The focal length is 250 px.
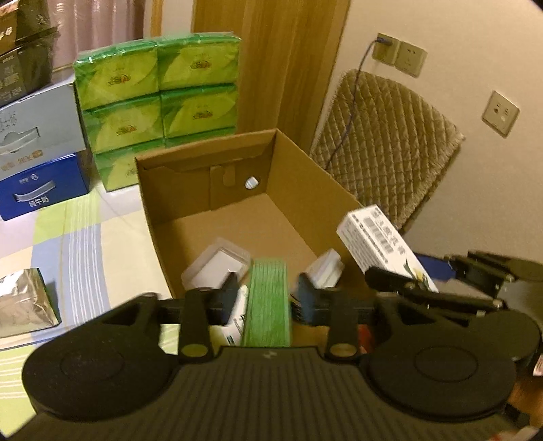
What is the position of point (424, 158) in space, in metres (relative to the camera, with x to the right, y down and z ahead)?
(0.389, -0.149, 0.544)

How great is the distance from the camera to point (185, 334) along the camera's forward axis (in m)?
0.07

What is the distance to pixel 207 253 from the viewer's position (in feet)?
1.13

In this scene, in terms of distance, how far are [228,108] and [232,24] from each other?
11.40 inches

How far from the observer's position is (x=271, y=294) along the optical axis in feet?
0.38

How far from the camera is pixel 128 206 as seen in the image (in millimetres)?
379

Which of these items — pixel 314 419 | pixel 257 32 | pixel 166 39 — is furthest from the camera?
pixel 257 32

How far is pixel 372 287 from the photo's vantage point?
179 millimetres

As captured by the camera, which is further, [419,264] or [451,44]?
[451,44]

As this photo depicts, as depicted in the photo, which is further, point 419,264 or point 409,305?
point 419,264

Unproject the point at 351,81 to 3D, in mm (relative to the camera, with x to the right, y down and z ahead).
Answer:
(245, -409, 655)

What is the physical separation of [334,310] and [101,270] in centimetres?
33.4

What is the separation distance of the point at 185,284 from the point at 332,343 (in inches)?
10.86

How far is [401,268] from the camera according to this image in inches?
6.94

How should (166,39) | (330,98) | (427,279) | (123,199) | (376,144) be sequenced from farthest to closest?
(330,98)
(376,144)
(123,199)
(166,39)
(427,279)

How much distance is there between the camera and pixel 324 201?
0.32 metres

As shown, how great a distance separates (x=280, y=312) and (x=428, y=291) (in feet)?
0.31

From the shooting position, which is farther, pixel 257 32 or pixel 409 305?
pixel 257 32

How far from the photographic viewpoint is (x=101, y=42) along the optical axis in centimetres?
78.3

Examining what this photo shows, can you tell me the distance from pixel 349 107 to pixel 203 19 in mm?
484

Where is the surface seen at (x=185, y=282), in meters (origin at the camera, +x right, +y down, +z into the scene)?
(-0.109, 0.084, 0.307)

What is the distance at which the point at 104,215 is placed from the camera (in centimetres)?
35.7

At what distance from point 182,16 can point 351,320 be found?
70.8 cm
